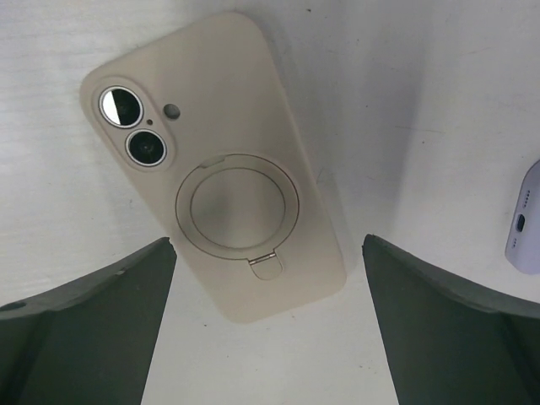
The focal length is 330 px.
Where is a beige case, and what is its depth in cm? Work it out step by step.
Pixel: (233, 196)
Edge pixels: (149, 207), (301, 142)
Size in the image = sqrt((301 - 149)^2 + (207 - 142)^2) = 165 px
Actual size: about 7.5 cm
Depth = focal length * actual size / size in the image = 330 * 7.5 / 165 = 15.0 cm
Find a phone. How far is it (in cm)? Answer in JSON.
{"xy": [524, 240], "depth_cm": 18.6}
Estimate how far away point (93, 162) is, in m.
0.145
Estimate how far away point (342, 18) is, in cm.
12.7
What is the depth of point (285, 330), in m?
0.214
